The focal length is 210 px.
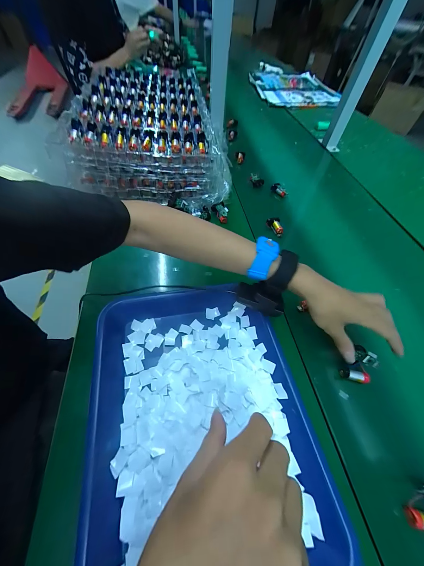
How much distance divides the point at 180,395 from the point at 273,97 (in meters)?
1.442

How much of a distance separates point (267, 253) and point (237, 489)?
21.4 centimetres

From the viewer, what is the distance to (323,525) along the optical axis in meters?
0.217

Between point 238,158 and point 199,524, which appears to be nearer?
point 199,524

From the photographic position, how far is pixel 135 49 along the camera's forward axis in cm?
104.9

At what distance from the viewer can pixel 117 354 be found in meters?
0.325

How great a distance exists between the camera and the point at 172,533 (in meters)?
0.114

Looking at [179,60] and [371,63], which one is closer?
[371,63]

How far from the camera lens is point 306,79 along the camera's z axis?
4.442 feet

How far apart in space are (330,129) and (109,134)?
753 mm

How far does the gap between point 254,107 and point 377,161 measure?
70.4cm

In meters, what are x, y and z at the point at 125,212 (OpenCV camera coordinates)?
(-0.102, -0.083, 0.246)

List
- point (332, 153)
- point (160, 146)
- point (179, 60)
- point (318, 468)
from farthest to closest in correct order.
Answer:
point (179, 60) → point (332, 153) → point (160, 146) → point (318, 468)

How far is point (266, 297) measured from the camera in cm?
28.2

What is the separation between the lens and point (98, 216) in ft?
0.750

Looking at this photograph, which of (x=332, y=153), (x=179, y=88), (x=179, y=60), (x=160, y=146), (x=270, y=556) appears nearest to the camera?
(x=270, y=556)

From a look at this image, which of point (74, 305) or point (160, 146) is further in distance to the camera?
point (74, 305)

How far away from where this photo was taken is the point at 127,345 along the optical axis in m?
0.310

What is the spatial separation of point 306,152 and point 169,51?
130.8cm

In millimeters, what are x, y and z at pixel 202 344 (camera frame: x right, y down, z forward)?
(-15, 95, 321)

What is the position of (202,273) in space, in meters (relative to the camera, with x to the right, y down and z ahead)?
(-0.019, -0.018, 0.410)

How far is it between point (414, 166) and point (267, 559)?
0.998m

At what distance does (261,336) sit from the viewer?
32.3cm
